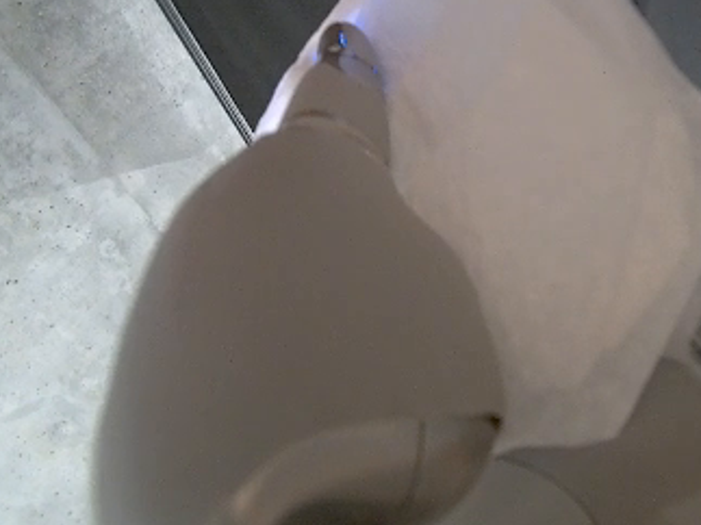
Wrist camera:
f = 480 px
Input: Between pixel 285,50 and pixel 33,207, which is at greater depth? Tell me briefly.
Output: Pixel 33,207 is more distant.
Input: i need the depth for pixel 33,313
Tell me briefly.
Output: It's roughly 95.8 centimetres from the lens.
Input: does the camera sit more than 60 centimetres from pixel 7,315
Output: Yes
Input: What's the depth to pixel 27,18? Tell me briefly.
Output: Pixel 27,18 sits about 82.3 centimetres away.
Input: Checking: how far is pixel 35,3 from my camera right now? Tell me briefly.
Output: It's 82.7 centimetres away.
